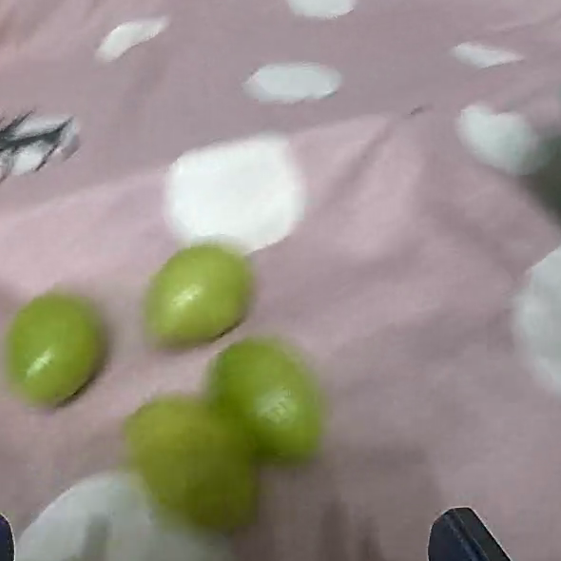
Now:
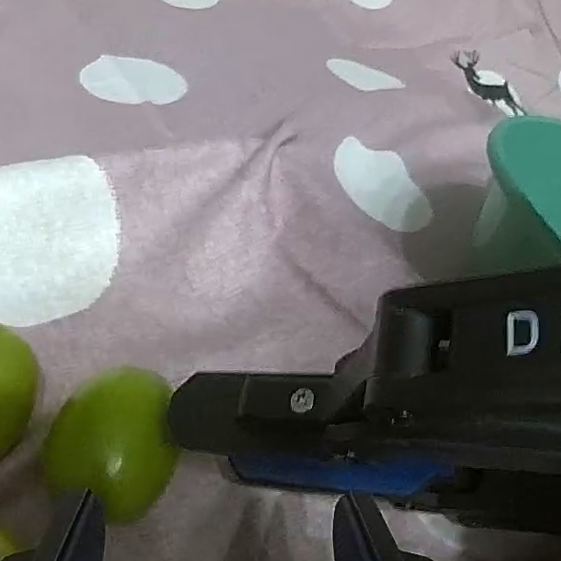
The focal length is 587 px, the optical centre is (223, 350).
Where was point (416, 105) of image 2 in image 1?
[533, 73]
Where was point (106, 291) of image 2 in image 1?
[294, 227]
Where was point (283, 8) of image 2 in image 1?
[410, 5]
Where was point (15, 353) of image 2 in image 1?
[233, 257]
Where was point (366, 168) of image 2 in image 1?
[487, 128]
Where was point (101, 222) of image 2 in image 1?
[286, 182]
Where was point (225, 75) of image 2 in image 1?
[367, 69]
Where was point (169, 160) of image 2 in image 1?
[328, 133]
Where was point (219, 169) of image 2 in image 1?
[370, 138]
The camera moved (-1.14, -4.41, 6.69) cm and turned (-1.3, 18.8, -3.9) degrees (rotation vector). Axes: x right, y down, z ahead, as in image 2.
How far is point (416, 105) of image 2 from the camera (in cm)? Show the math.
Same point in image 1: (533, 73)
Lens distortion: too large to triangulate
Depth by eye ~ 39.1 cm
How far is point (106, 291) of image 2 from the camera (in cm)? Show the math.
Same point in image 1: (294, 227)
Lens distortion: small
Without the rotation = (294, 227) rotated by (1.3, -18.8, 3.9) degrees = (108, 210)
Shift in y = 210 - 291 = -81 px
Pixels from centre = 210 - 350 = -140 px
Depth = (focal length * move down - pixels from centre * move ahead) / shift = (587 * (-4.41) - (-140) * 6.69) / (-81) = (-2588.67 - (-936.6)) / (-81) = -1652.07 / (-81) = 20.4 cm
